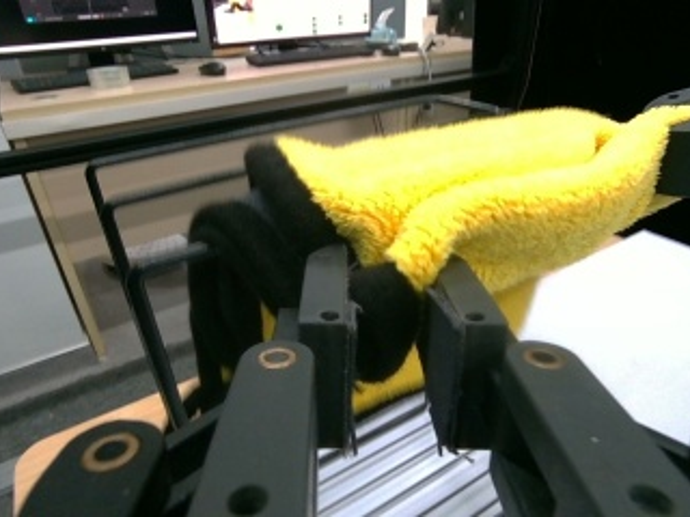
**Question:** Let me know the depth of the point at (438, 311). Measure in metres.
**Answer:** Depth: 0.08 metres.

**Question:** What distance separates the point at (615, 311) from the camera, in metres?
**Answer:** The point at (615, 311) sits about 0.53 metres away.

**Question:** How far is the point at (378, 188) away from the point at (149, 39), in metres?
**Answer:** My estimate is 1.67 metres.

